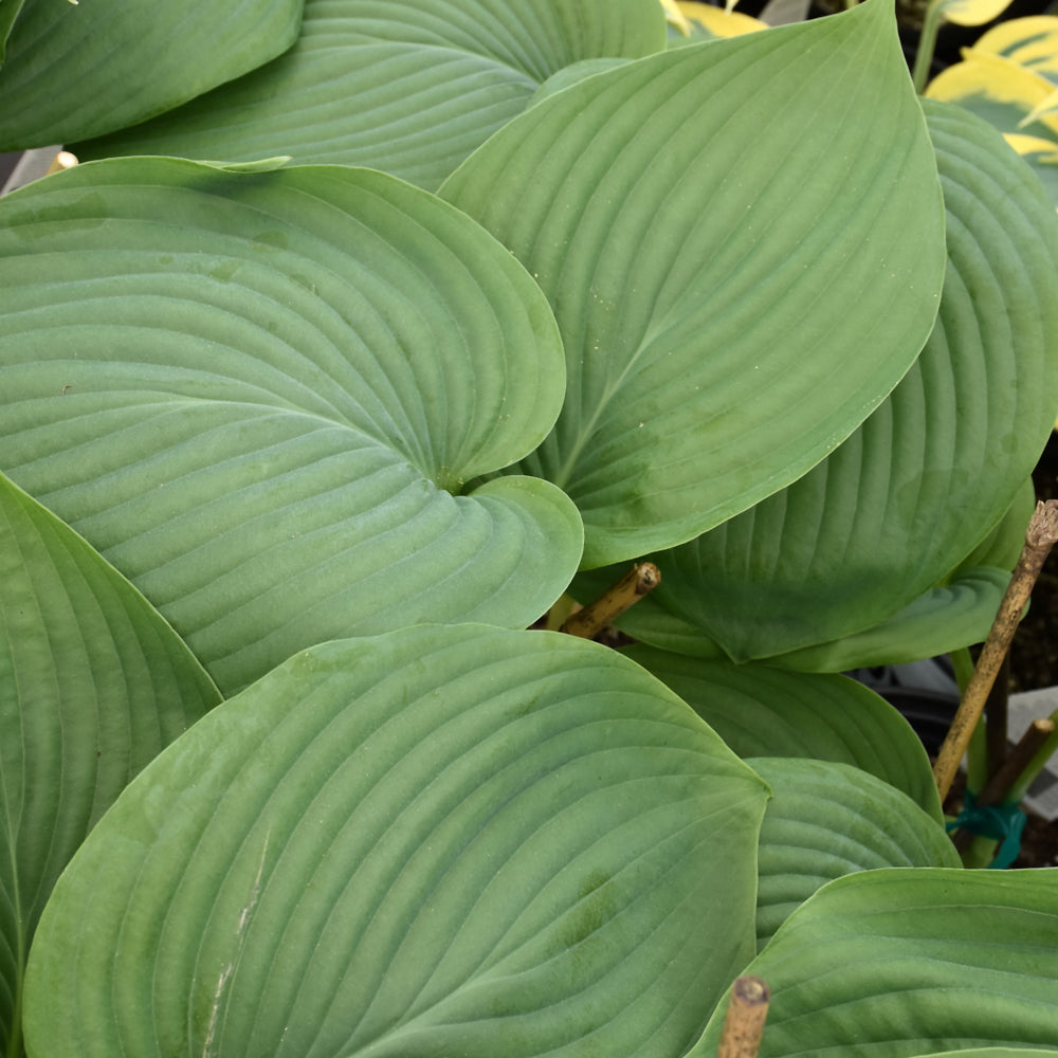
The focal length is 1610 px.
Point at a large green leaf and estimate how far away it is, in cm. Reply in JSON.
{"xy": [798, 718], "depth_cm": 75.8}
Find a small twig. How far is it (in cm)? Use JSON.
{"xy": [998, 717], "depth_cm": 80.9}
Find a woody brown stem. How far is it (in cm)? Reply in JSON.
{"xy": [1009, 772], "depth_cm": 77.7}
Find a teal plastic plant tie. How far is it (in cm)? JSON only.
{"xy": [992, 826], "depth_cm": 78.7}
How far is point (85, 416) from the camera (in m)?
0.623
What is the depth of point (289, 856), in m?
0.560
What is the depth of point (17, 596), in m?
0.580
